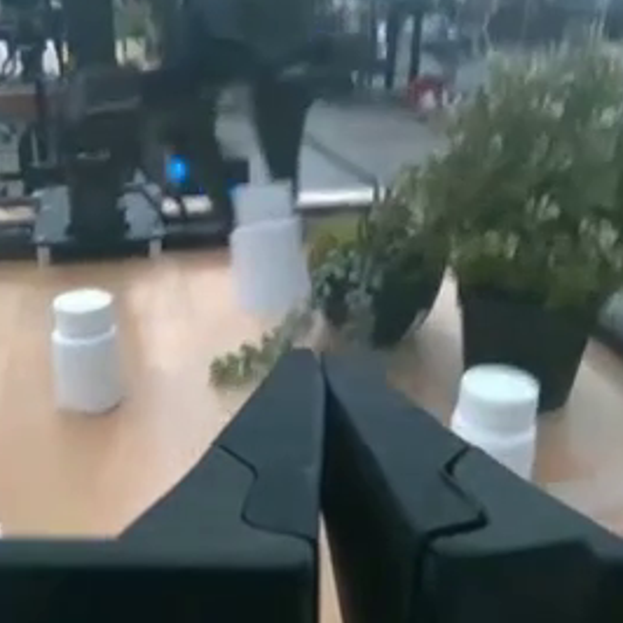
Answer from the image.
### Would you mind estimating how wide the white bottle at (87, 359) is (mm)?
40 millimeters

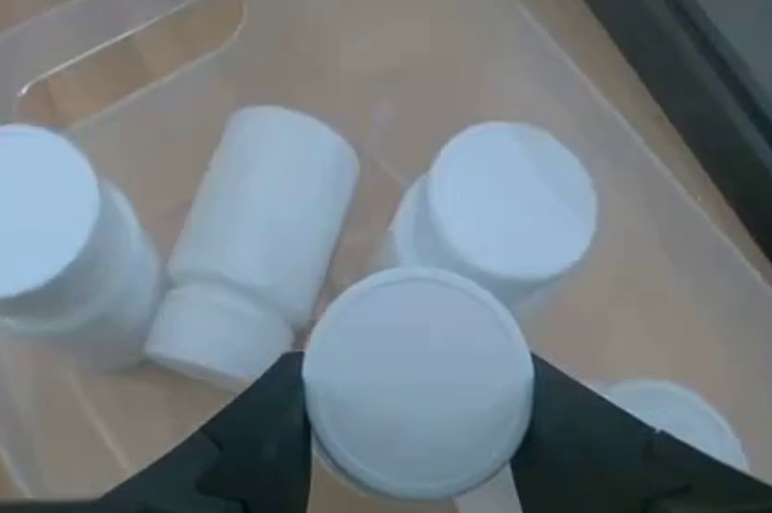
### Would you mind estimating how wide the white cap at (417, 361) is (mm)?
34 millimeters

